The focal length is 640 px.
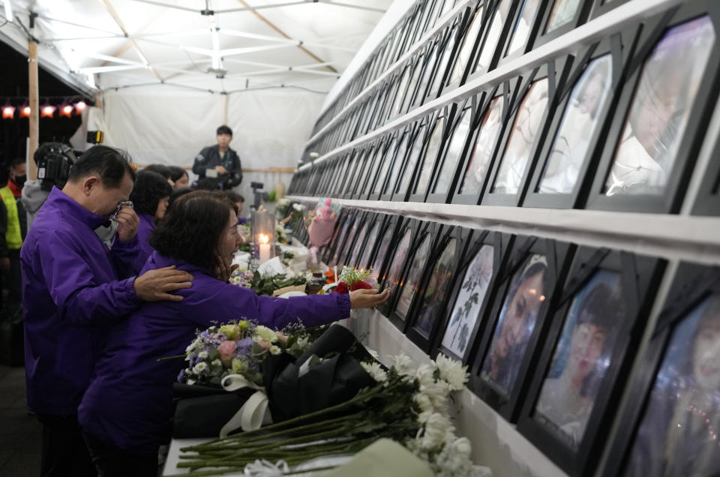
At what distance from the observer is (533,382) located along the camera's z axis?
151cm

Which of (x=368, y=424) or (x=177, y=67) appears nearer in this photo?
(x=368, y=424)

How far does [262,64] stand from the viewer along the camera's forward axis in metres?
11.0

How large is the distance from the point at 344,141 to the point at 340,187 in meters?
0.93

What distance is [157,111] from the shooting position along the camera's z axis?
12.2 meters

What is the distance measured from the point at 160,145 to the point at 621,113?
11786 mm

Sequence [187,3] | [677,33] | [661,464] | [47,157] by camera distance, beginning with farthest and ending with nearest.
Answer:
1. [187,3]
2. [47,157]
3. [677,33]
4. [661,464]

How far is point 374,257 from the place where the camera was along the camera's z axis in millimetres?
3275

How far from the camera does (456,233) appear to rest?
2.21 m

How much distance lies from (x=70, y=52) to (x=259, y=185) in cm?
356

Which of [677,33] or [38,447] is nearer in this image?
[677,33]

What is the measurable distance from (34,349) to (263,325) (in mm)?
1132

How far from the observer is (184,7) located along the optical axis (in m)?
8.11

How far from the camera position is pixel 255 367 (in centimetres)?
203

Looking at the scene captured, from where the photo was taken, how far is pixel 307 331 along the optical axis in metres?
2.71

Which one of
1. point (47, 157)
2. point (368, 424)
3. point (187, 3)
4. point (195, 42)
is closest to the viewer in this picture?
point (368, 424)

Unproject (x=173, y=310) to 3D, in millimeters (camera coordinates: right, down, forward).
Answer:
(-705, 274, 2404)

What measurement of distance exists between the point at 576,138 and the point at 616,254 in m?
0.40

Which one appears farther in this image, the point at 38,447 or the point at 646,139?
the point at 38,447

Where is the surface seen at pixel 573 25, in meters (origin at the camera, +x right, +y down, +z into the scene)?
(0.60, -0.59, 1.77)

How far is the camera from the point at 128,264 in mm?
3459

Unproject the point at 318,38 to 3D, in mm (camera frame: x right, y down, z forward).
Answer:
(-674, -3235, 10289)

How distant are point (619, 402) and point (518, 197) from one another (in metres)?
0.70
